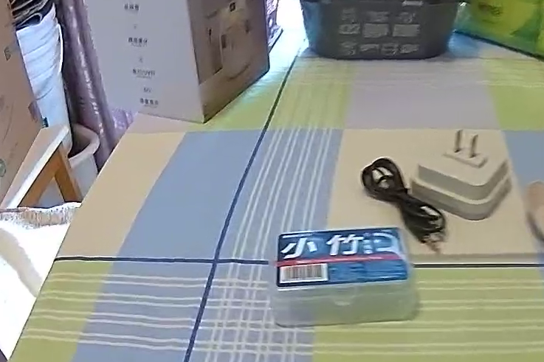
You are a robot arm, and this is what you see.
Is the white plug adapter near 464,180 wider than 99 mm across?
nope
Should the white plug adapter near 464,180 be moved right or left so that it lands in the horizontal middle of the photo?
left
